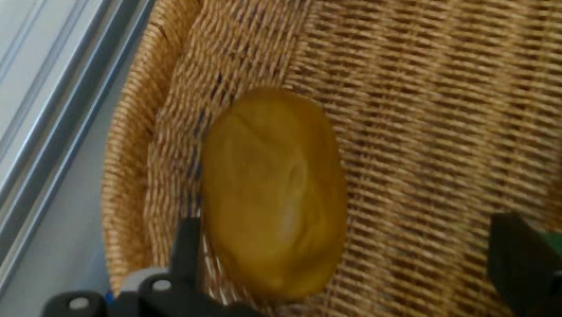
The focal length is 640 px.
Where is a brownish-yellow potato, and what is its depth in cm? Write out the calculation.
Position in the image: (276, 188)
Endpoints: (272, 301), (276, 88)
Size in pixels = √((276 − 272)² + (301 − 88)²) = 213 px
True size ≈ 8.7 cm
Depth = focal length × true size ÷ size in pixels = 640 × 8.7 ÷ 213 = 26.1 cm
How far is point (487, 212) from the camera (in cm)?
27.4
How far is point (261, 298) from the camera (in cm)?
26.5
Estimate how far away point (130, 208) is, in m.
0.256
